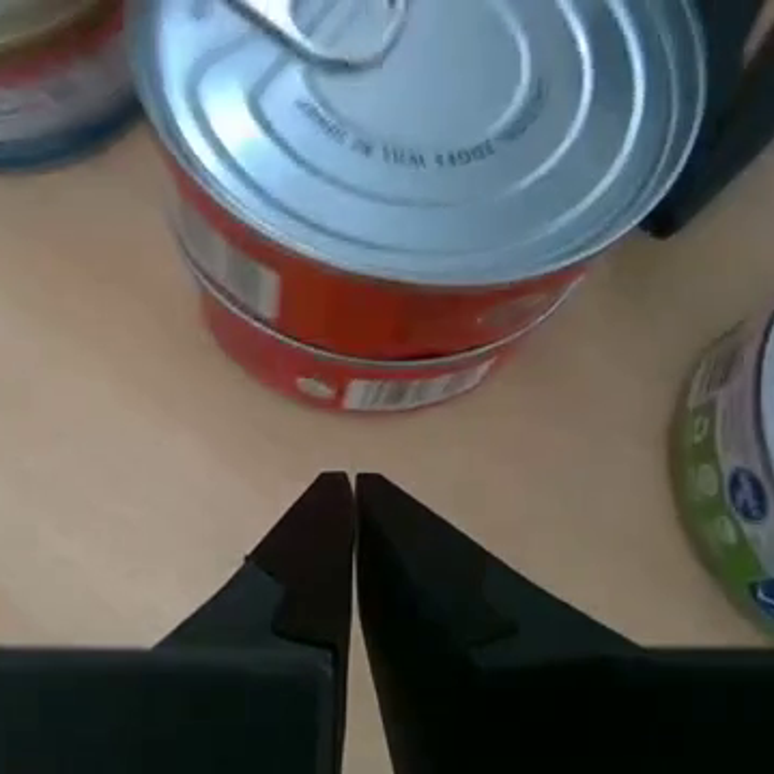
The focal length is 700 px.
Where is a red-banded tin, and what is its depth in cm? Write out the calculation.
Location: (424, 149)
Endpoints: (177, 179), (671, 179)
Apparent size = 671 - 177 = 494 px
Real size ~ 7.0 cm
Depth = focal length * real size / apparent size = 700 * 7.0 / 494 = 9.9 cm
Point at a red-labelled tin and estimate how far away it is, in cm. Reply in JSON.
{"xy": [338, 383], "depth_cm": 12.8}
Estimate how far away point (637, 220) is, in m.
0.097
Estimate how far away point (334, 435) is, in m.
0.149
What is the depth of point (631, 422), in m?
0.149
